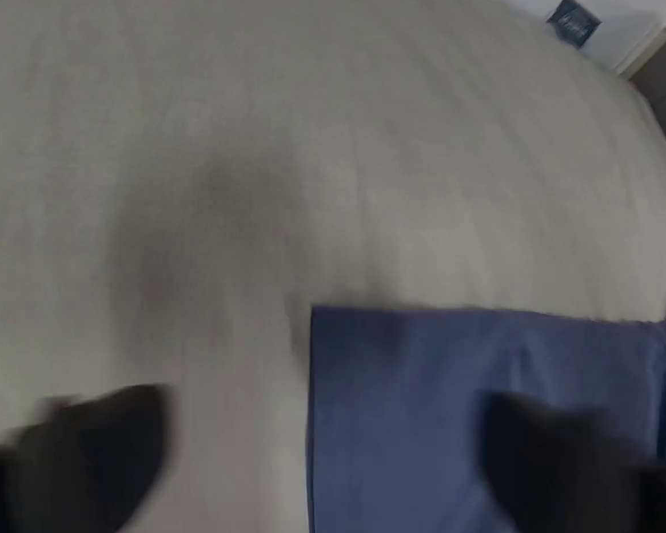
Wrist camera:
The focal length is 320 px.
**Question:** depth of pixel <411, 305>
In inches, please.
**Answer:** 7.1 in.

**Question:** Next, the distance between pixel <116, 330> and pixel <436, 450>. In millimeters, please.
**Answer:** 176 mm.

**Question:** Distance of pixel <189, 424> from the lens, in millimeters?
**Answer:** 130 mm.

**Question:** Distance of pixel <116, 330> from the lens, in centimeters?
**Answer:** 13.4 cm.

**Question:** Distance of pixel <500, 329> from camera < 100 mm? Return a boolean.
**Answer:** False

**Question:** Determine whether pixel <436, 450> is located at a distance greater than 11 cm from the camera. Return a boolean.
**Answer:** True

